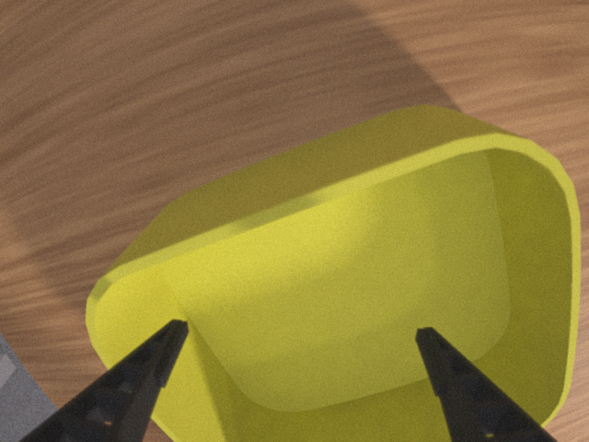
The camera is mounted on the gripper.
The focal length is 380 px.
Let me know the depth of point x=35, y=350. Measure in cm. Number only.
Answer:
20.4
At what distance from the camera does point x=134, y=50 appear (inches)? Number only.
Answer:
5.2
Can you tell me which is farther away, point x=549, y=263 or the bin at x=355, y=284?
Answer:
bin at x=355, y=284
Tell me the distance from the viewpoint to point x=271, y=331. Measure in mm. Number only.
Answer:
177
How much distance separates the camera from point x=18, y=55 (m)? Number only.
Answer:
0.131
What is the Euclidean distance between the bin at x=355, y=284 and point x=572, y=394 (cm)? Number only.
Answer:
20.3
